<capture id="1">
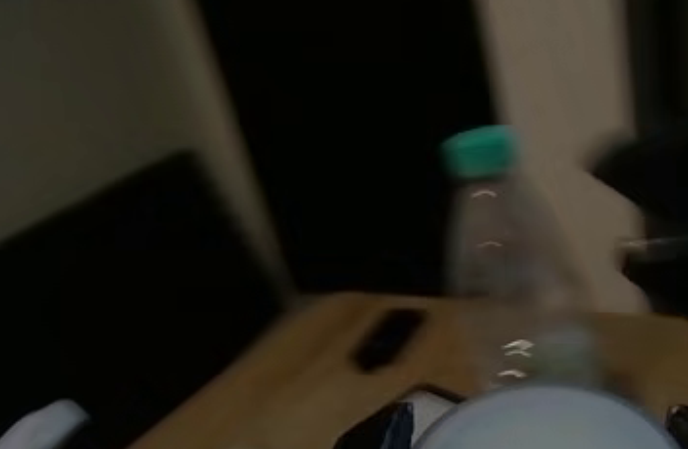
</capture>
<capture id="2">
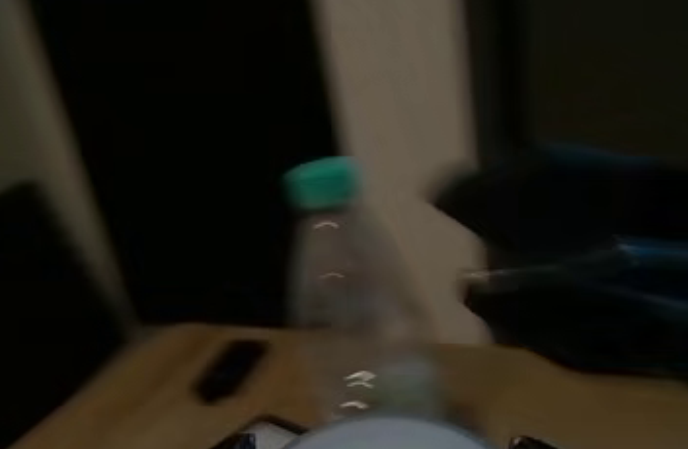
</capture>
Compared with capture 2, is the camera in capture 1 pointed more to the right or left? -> Left.
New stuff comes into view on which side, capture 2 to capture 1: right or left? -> Left.
